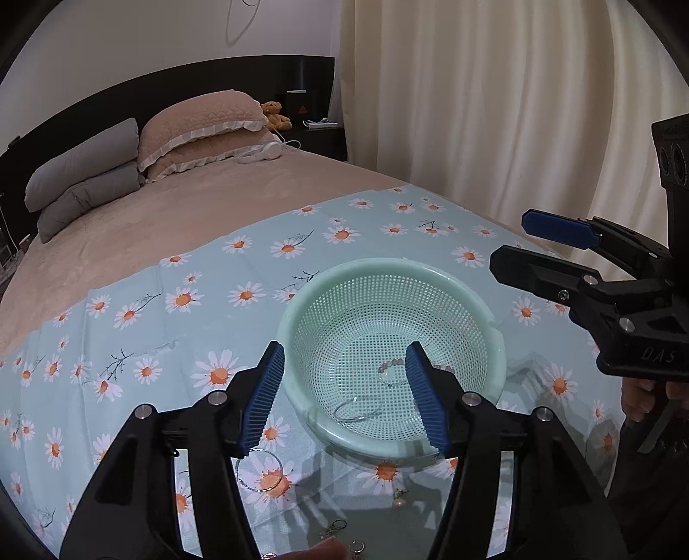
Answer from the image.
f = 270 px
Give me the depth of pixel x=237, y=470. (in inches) Roughly 7.2 inches.
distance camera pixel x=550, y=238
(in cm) Roughly 14.3 centimeters.
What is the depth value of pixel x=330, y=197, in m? Roughly 0.643 meters.
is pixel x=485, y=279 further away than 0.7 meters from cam Nope.
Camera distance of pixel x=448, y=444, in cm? Roughly 6.2 centimeters.
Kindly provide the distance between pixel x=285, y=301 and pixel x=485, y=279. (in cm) Roughly 31.3 centimeters.
